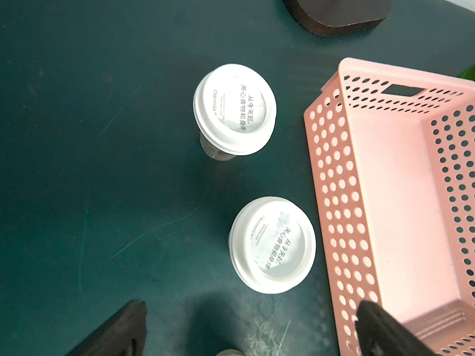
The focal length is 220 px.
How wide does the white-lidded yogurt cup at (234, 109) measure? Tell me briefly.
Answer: Looks like 7.0 cm.
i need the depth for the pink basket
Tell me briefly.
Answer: Maybe 32.6 cm.
